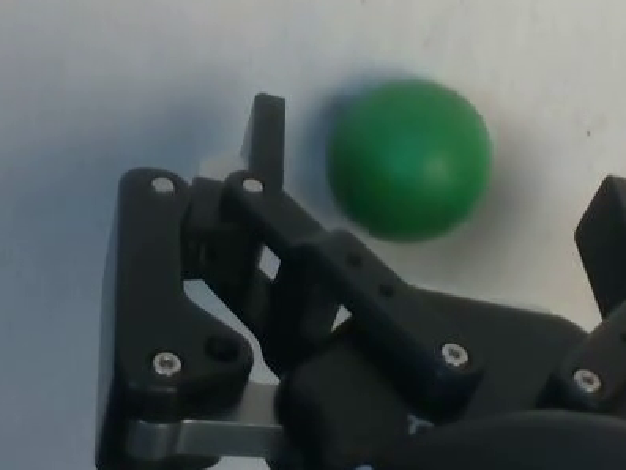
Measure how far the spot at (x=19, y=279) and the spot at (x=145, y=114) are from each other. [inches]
2.8 in
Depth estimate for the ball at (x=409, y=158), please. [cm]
23.9 cm
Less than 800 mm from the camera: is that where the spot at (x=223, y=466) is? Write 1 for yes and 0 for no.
1
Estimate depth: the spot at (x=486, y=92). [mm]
271 mm
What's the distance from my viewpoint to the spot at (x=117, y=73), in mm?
265 mm
